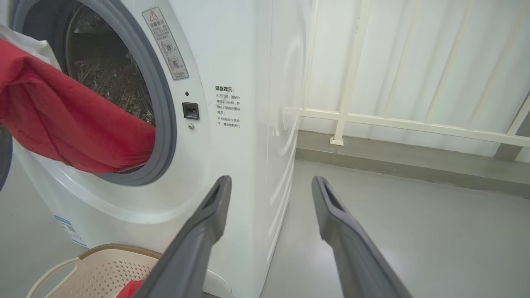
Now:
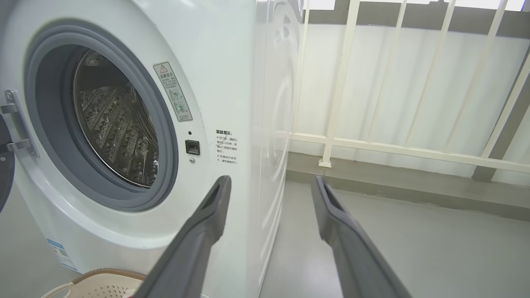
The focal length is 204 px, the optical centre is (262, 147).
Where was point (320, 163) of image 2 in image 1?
[332, 141]
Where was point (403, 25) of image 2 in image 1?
out of view
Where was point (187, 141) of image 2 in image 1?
[184, 104]
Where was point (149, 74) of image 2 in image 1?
[138, 24]
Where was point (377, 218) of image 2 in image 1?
[391, 197]
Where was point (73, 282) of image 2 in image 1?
[80, 257]
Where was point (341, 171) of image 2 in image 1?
[354, 149]
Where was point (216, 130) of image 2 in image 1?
[215, 87]
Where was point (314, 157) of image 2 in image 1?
[326, 135]
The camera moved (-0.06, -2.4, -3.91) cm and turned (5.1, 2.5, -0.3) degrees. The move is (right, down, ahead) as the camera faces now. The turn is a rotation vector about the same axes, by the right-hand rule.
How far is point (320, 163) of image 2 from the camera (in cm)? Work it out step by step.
Match in image 1: (332, 141)
Lens distortion: small
Without the rotation = (332, 141) rotated by (-5.1, -2.5, 0.3) degrees = (322, 159)
Shift in y = 159 − 163 = -4 px, too small to triangulate
Depth ≈ 109.8 cm
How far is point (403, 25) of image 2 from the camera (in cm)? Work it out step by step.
Match in image 1: out of view, so can't triangulate
Depth ≈ 86.4 cm
